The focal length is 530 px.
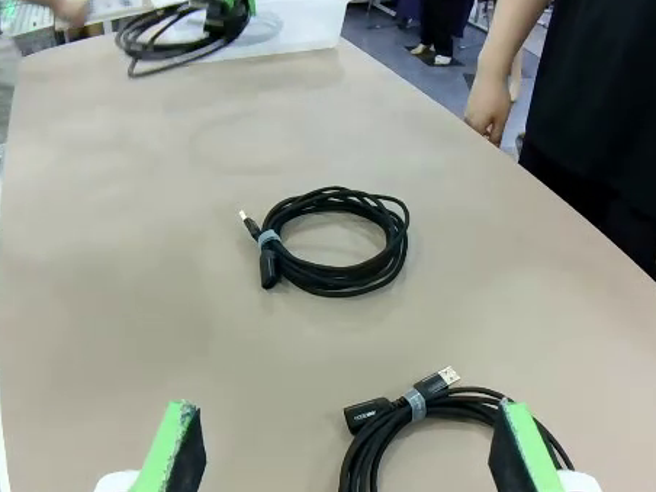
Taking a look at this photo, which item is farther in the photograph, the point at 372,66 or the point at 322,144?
the point at 372,66

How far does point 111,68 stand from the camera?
81.6cm

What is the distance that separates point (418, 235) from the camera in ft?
1.654

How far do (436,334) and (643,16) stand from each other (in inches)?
17.75

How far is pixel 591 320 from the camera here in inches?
16.80

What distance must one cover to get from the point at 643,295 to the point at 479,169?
0.803 feet

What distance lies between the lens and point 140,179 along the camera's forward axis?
561 mm

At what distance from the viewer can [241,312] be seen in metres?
0.418

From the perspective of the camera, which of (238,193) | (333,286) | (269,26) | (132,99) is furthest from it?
(269,26)

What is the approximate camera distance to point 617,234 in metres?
0.654

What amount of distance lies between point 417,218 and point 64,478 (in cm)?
39.6

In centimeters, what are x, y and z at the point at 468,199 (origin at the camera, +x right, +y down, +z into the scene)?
(15.2, -5.2, 55.6)

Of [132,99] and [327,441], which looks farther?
[132,99]

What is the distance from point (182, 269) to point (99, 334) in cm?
9.6

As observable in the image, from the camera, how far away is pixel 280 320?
415 millimetres

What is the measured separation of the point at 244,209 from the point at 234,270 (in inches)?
3.53

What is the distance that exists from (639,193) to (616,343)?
29.3 centimetres

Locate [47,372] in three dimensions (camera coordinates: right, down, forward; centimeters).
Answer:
(-21.9, 9.5, 36.0)

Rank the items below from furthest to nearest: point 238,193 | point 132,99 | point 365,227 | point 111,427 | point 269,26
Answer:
point 269,26, point 132,99, point 238,193, point 365,227, point 111,427

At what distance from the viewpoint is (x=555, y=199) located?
56.9cm

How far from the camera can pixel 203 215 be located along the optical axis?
0.512 m

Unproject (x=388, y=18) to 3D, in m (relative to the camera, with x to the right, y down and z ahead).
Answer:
(0.502, -1.931, 4.150)

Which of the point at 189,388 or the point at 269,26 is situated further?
the point at 269,26
